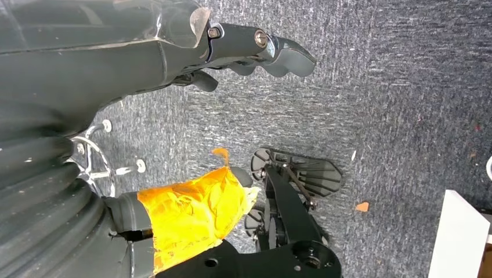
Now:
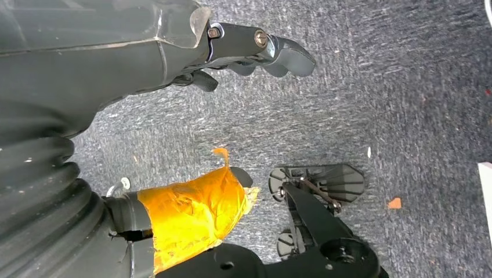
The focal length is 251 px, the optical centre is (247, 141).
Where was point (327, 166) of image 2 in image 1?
[311, 159]
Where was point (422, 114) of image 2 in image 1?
[413, 133]
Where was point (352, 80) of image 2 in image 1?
[358, 82]
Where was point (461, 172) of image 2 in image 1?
[429, 194]
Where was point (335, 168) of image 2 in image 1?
[318, 162]
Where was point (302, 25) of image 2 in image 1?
[325, 11]
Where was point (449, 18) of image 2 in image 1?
[469, 47]
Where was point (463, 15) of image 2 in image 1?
[483, 48]
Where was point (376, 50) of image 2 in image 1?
[391, 59]
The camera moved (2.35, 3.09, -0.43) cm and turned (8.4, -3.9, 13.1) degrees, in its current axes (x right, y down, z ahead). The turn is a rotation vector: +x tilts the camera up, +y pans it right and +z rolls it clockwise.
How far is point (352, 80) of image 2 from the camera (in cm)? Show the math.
Same point in image 1: (358, 82)
Lens distortion: small
Corrected for the turn = (358, 82) rotated by (-8.4, 3.9, -13.1) degrees = (363, 93)
Disparity in y = 93 − 80 = 13 px
Pixels from centre = 93 − 141 = -48 px
Depth = (focal length × move down − pixels from centre × move ahead) ÷ disparity = (251 × 3.09 − (-48) × (-0.43)) ÷ 13 = (775.59 − 20.64) ÷ 13 = 754.95 ÷ 13 = 58.1 cm
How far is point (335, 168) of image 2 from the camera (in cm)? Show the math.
Same point in image 1: (318, 162)
Lens distortion: small
Corrected for the turn = (318, 162) rotated by (-8.4, 3.9, -13.1) degrees = (346, 181)
Disparity in y = 181 − 168 = 13 px
Pixels from centre = 181 − 141 = 40 px
Depth = (focal length × move down − pixels from centre × move ahead) ÷ disparity = (251 × 3.09 − 40 × (-0.43)) ÷ 13 = (775.59 − (-17.2)) ÷ 13 = 792.79 ÷ 13 = 61.0 cm
